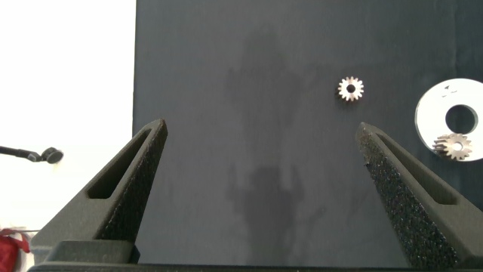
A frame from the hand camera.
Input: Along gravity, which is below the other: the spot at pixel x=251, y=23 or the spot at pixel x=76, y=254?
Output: The spot at pixel x=251, y=23 is lower.
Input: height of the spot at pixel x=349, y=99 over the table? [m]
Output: Its height is 0.020 m.
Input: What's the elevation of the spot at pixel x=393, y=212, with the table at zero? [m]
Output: It's 0.339 m up.
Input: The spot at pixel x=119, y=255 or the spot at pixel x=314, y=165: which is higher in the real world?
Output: It's the spot at pixel x=119, y=255.
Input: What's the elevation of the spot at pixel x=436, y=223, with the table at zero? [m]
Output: It's 0.362 m up.
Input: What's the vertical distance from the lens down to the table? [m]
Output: The camera is at 0.441 m.
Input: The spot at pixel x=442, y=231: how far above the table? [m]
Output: It's 0.364 m up.
